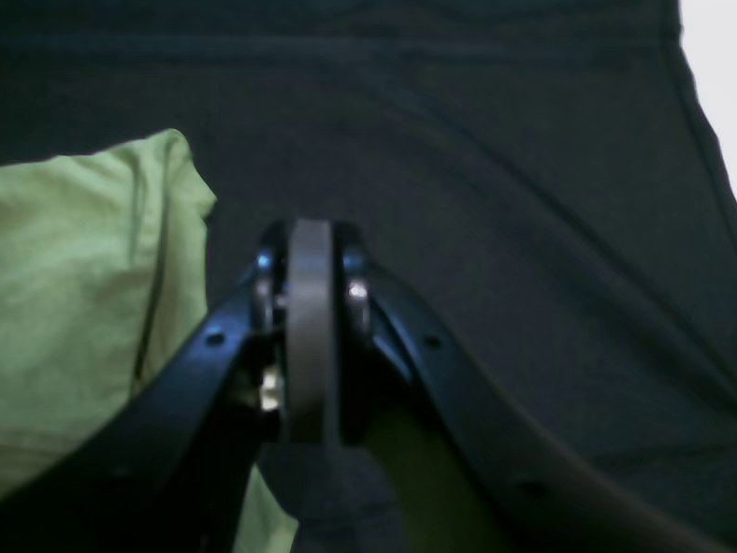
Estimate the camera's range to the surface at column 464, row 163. Close to 26.2 centimetres.
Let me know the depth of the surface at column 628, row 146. Roughly 29.4 centimetres.
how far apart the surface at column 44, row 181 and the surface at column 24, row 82 About 4.8 centimetres, straight-line.
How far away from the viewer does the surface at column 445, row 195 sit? The camera is 25.4 centimetres from the surface at column 445, row 195.
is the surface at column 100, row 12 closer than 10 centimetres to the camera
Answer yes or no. No.
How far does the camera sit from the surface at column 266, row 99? Maybe 24.2 centimetres.
